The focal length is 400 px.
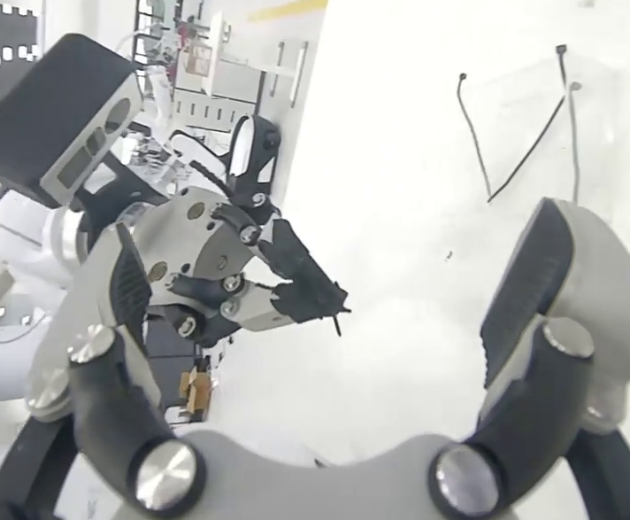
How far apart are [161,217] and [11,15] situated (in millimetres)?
7693

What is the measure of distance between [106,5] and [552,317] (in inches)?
296.13

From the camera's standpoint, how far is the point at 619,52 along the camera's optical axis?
0.212 metres

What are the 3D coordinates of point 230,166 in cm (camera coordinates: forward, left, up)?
(316.6, 69.3, 78.6)

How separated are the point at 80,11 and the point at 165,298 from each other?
7412mm

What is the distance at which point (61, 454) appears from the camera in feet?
0.267

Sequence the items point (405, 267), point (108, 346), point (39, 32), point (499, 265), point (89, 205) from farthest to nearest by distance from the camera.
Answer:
point (39, 32), point (405, 267), point (499, 265), point (89, 205), point (108, 346)

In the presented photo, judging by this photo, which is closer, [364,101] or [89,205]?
[89,205]

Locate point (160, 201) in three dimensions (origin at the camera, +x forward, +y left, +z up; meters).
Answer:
(0.255, 0.101, 0.040)

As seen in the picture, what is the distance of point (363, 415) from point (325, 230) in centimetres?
24.6

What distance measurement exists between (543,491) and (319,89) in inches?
22.59

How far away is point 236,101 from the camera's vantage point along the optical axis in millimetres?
3600

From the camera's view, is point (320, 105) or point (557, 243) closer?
point (557, 243)

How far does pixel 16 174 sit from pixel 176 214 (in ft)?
0.303

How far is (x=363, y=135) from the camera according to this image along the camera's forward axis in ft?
1.608

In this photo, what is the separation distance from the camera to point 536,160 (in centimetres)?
26.3

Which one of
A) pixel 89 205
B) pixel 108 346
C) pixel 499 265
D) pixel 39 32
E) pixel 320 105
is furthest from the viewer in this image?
pixel 39 32

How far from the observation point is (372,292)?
44.8cm

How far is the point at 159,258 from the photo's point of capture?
0.217 metres

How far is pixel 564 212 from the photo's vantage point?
0.086m

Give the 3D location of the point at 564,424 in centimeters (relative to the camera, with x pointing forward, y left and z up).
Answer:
(6.8, -4.0, -2.6)

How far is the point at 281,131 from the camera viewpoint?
3039 mm

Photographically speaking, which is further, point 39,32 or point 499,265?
point 39,32
